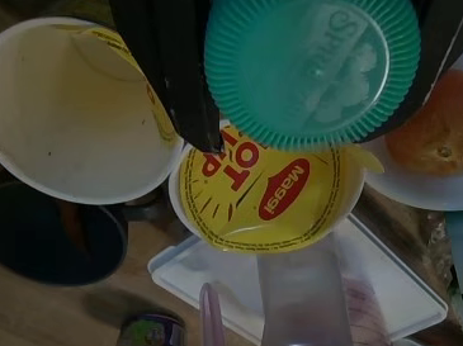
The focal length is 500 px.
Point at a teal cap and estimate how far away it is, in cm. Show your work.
Position in the image: (312, 34)
Edges: (206, 36), (419, 36)
Apparent size = 419 − 206 = 213 px
Real size ≈ 2.9 cm
Depth = focal length × real size ÷ apparent size = 500 × 2.9 ÷ 213 = 6.8 cm
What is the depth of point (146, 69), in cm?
7.8
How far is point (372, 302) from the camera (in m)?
0.340
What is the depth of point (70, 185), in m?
0.221
